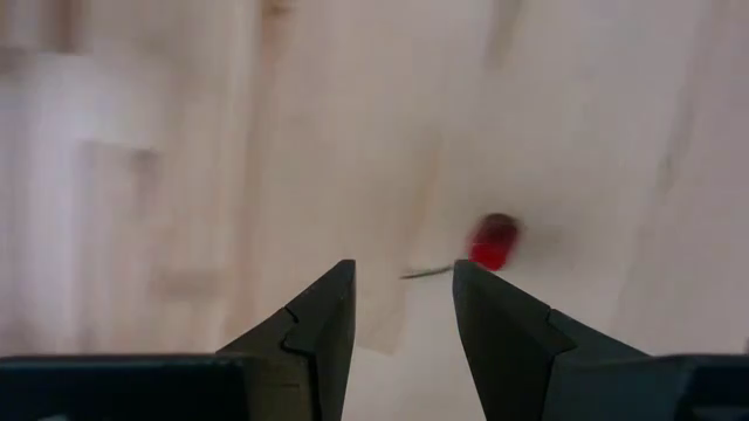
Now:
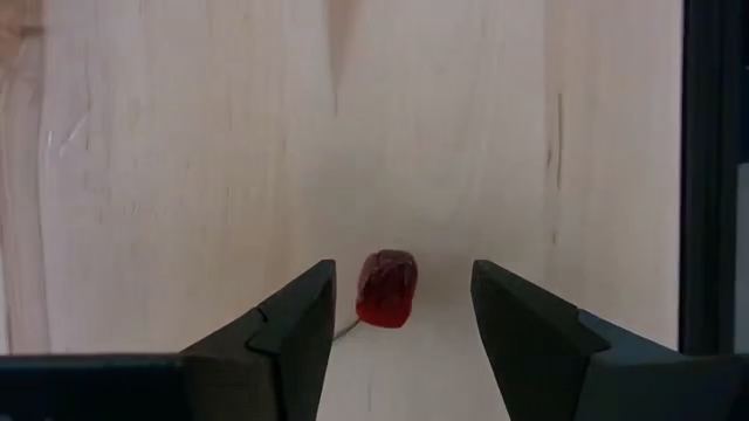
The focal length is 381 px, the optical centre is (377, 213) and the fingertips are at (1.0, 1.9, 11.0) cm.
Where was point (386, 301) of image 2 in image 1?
[487, 251]
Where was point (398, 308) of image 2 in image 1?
[496, 257]
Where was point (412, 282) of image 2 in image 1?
[512, 239]
